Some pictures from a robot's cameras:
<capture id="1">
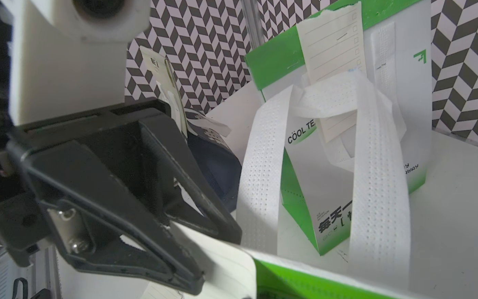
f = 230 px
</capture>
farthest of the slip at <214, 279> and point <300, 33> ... Point <300, 33>.
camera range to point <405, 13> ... 0.24m.
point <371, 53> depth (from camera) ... 0.25m.
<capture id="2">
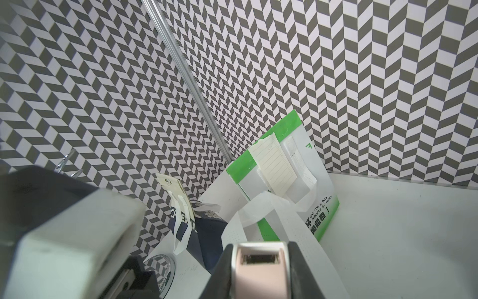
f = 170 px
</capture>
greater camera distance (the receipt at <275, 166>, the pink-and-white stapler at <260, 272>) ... The receipt.
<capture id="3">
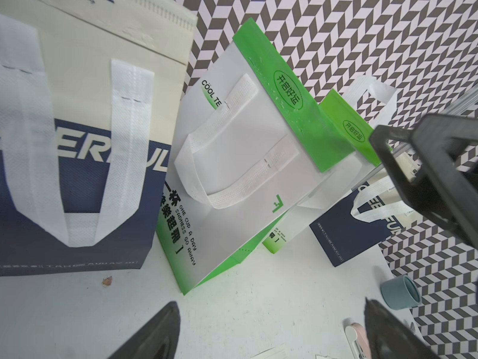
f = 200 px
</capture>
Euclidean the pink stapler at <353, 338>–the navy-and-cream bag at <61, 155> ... 0.52m.
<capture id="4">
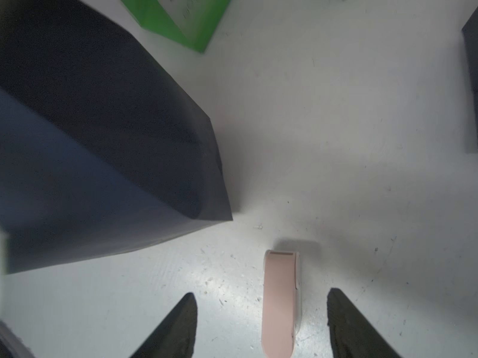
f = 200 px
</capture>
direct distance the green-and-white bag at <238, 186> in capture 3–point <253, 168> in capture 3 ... 0.03m.
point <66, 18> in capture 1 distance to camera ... 0.09m.
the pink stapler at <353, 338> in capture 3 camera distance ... 0.37m.
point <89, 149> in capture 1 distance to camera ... 0.10m.
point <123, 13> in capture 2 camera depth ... 0.50m.
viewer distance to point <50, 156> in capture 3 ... 0.15m.
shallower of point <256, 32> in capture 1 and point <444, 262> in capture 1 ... Point <444, 262> in capture 1.
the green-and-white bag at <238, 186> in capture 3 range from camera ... 0.24m.
